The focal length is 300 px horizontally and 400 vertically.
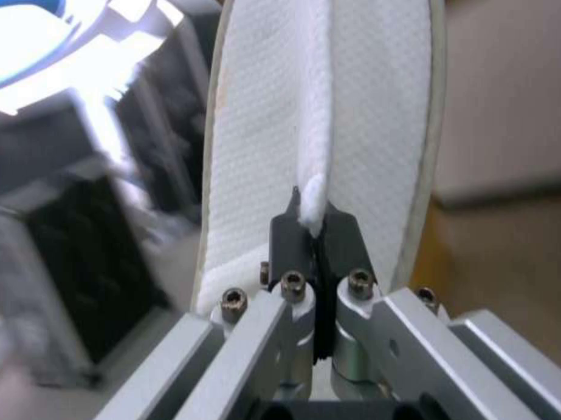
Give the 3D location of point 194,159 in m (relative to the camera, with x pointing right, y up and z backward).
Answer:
(-0.751, 0.328, -2.519)

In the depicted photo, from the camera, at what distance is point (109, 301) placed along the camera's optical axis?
138.4cm

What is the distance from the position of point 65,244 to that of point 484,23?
5.782ft

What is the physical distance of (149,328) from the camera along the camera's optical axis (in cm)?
152.6

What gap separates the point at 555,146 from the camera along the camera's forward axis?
905 millimetres

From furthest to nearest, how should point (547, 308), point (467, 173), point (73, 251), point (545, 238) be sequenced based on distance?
point (73, 251) > point (467, 173) > point (545, 238) > point (547, 308)

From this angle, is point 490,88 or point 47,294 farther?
point 47,294

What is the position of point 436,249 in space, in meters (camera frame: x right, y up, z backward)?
(0.461, -0.088, -0.855)

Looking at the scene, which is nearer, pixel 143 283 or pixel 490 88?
pixel 490 88

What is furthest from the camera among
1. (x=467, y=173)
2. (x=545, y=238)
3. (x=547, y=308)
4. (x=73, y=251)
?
(x=73, y=251)

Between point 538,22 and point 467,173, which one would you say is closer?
point 538,22

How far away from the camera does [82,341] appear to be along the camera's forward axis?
4.240ft

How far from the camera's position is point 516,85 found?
91.8cm

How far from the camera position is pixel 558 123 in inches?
34.83

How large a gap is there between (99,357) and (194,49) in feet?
5.67

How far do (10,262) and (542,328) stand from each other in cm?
176.9

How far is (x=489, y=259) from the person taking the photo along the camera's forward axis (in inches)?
34.33

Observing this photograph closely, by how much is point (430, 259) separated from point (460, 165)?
17.40 inches

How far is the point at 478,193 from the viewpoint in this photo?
1.07m

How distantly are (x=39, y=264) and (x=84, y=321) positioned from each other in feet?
0.85

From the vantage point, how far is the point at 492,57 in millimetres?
931

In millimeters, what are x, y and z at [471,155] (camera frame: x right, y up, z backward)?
(700, 150, -1053)

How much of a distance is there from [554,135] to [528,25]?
0.878ft
